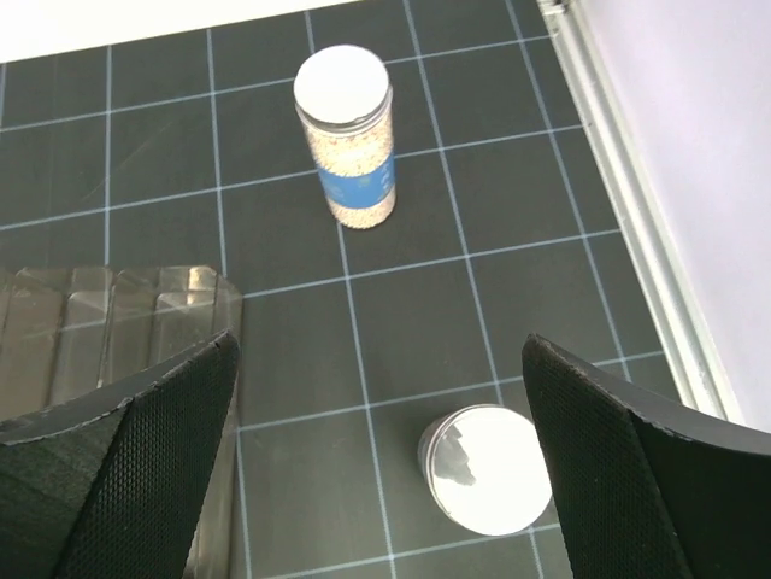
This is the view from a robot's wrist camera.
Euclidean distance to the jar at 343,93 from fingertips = 19.3 cm.
